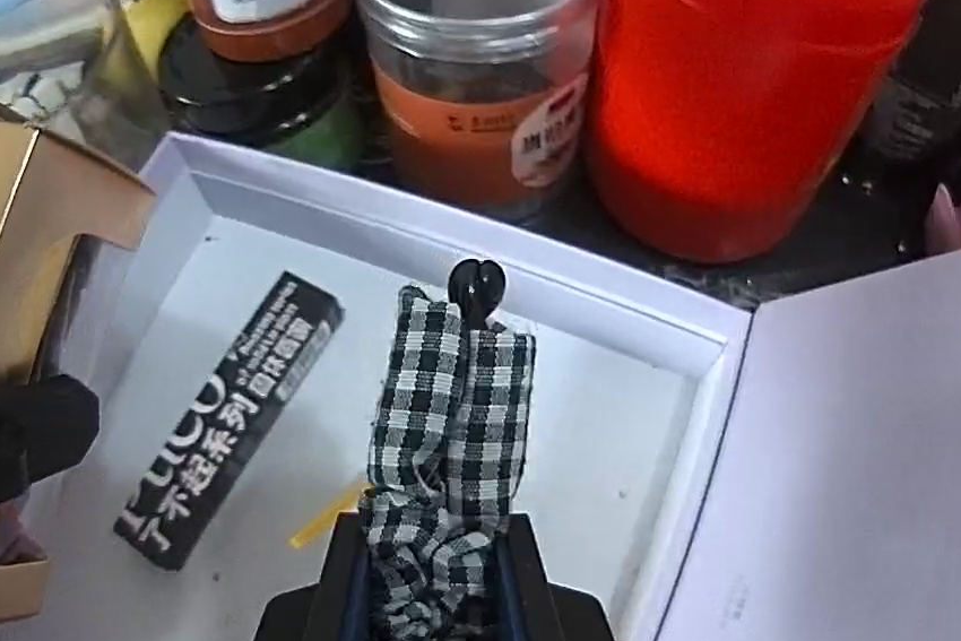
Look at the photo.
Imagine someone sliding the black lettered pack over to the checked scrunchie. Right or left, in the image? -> right
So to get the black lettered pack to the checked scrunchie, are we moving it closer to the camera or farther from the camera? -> closer
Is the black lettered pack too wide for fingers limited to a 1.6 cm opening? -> yes
